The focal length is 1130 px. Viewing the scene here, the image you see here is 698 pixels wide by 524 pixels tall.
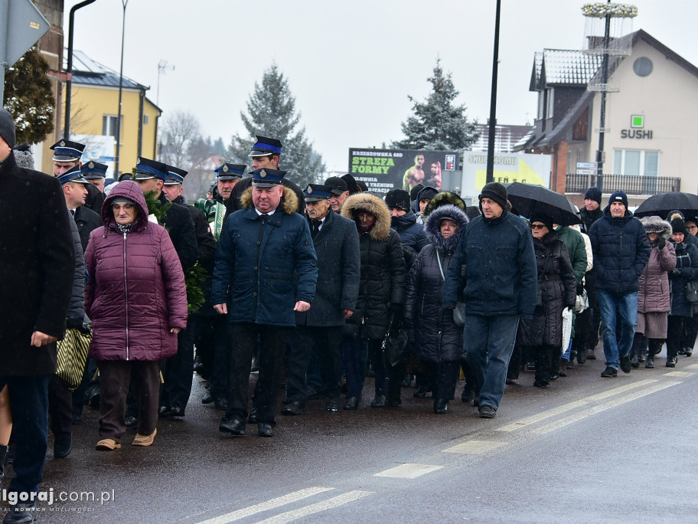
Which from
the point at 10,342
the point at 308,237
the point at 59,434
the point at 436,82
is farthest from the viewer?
the point at 436,82

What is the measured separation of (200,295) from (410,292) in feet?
7.34

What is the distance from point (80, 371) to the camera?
7.95 meters

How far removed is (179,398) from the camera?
978 centimetres

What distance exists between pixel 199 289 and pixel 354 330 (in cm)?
172

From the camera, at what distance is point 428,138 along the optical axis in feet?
203

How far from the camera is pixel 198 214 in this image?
9.90 metres

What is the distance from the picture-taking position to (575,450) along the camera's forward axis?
8682mm

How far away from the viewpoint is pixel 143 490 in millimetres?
6889

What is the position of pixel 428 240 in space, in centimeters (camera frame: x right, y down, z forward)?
(79, -22, 1120)

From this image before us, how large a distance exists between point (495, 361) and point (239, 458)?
3156 mm

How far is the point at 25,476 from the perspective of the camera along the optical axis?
240 inches

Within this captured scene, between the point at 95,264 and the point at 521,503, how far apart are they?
3604mm

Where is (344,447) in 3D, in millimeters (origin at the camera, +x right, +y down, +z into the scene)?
(-32, 1406, 8610)

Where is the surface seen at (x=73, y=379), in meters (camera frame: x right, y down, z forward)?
(-1.91, 0.81, 7.82)

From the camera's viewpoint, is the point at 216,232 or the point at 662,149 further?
the point at 662,149

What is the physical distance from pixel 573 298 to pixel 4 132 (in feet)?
26.6

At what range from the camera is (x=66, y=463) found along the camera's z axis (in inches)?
299

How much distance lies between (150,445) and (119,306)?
108 cm

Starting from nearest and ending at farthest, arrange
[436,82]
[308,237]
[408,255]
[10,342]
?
1. [10,342]
2. [308,237]
3. [408,255]
4. [436,82]

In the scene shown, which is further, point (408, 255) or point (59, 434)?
point (408, 255)

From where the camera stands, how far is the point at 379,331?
10560mm

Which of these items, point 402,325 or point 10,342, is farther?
point 402,325
